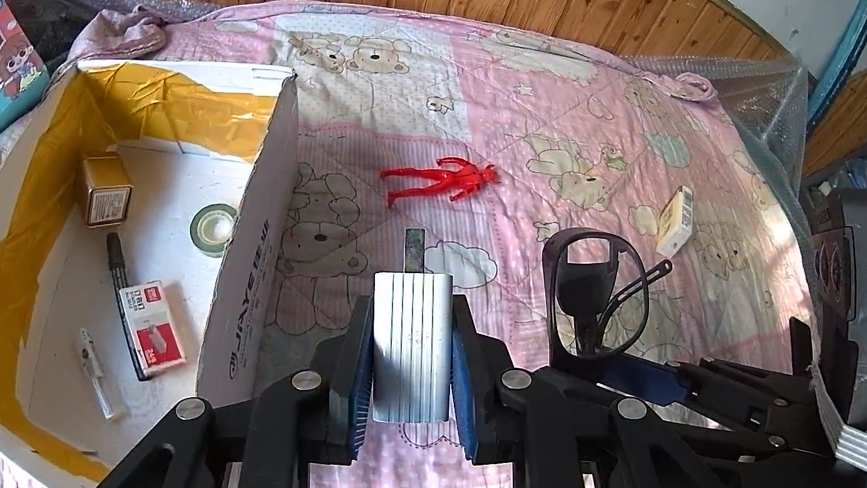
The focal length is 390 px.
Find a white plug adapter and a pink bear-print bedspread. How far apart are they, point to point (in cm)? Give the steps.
White plug adapter: pixel (411, 342), depth ≈ 10.1 cm
Pink bear-print bedspread: pixel (567, 132), depth ≈ 47.0 cm
Gap across the image ≈ 24.6 cm
Depth gap = 47.0 - 10.1 = 36.9 cm
Distance = sqrt(gap across the image^2 + depth gap^2) = sqrt(24.6^2 + 36.9^2) = 44.3 cm
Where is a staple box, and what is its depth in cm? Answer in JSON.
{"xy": [154, 327], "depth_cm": 23.6}
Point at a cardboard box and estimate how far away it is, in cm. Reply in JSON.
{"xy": [250, 276], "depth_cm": 22.0}
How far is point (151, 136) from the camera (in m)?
0.317
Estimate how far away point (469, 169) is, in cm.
38.2
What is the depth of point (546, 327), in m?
0.315
